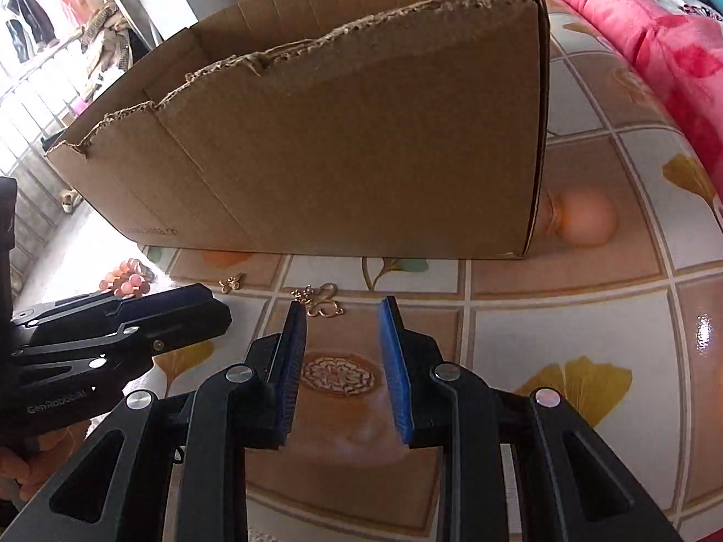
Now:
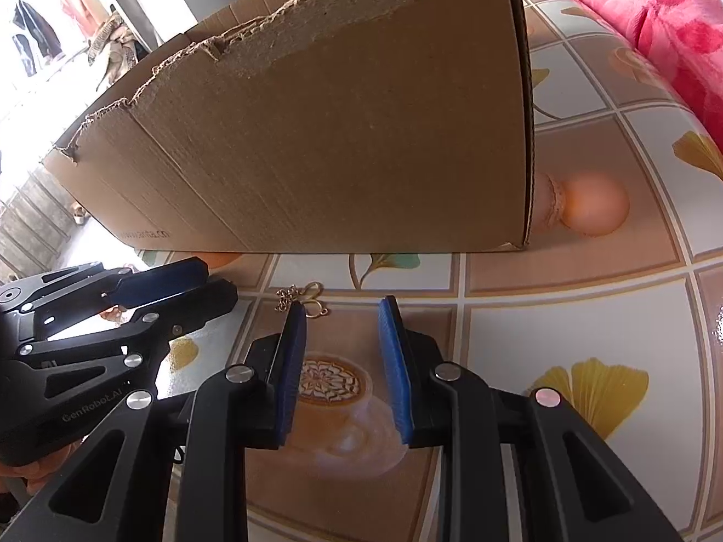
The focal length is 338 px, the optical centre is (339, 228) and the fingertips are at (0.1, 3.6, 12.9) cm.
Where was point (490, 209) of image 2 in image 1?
[497, 225]
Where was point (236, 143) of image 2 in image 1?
[265, 153]
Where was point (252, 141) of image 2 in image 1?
[281, 155]
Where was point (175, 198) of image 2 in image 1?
[191, 201]
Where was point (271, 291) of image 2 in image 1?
[286, 291]
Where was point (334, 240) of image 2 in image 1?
[348, 244]
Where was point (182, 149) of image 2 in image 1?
[207, 154]
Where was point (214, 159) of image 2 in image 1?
[239, 166]
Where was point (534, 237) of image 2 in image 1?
[533, 247]
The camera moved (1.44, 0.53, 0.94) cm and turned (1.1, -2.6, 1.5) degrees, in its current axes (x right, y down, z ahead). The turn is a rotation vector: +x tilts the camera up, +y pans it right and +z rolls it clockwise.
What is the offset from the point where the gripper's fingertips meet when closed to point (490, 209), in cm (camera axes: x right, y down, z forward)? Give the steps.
In image 1: (497, 225)
Lens distortion: too large to triangulate
Estimated depth ≈ 11.0 cm
Right of the camera ≈ 5.3 cm
Down from the camera ≈ -0.7 cm
Offset = (right, down, depth) - fingertips = (5.3, -0.7, 11.0) - (0.1, 3.6, 12.9) = (5.2, -4.3, -1.9) cm
Would closing now pinch that exact spot? no
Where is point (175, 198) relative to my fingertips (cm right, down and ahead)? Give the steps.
In image 1: (191, 201)
Lens distortion: too large to triangulate
Estimated depth ≈ 16.0 cm
Right of the camera ≈ -8.5 cm
Down from the camera ≈ -1.6 cm
Offset = (right, down, depth) - fingertips = (-8.5, -1.6, 16.0) - (0.1, 3.6, 12.9) = (-8.6, -5.2, 3.1) cm
Would closing now pinch that exact spot? no
